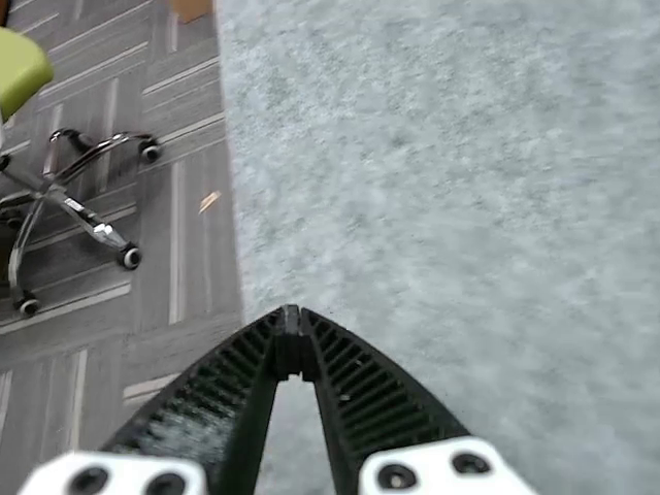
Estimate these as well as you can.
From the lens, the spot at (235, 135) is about 19.0 centimeters away.
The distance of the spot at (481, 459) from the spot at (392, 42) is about 14.6 centimeters.
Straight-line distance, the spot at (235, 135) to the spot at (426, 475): 15.1 centimeters.
